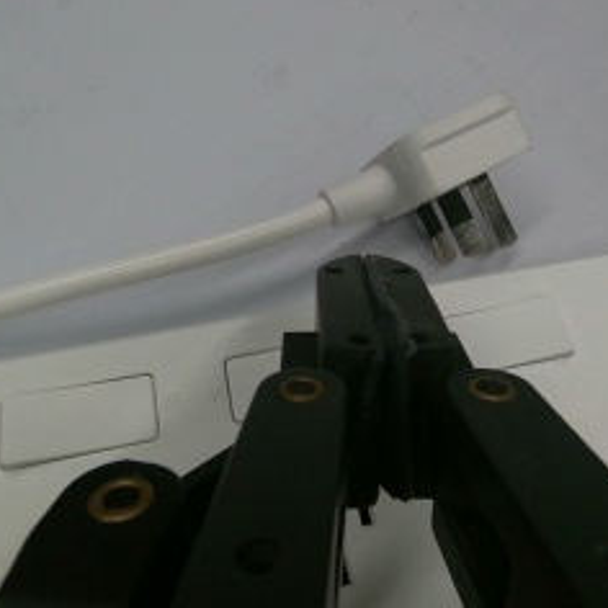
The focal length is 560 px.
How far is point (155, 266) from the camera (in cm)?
13.0
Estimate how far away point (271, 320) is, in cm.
11.8
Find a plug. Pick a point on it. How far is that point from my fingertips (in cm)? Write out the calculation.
Where the fingertips would meet: pixel (374, 309), depth ≈ 11.2 cm
Plug: pixel (428, 171), depth ≈ 12.8 cm
Forward = object depth - fingertip depth = 12.8 - 11.2 = 1.6 cm
Right of the fingertips ≈ 1.4 cm
Down from the fingertips ≈ -3.1 cm
Straight-line distance = √(forward² + right² + down²) = √(1.6² + 1.4² + (-3.1)²) = 3.8 cm
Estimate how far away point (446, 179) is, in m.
0.13
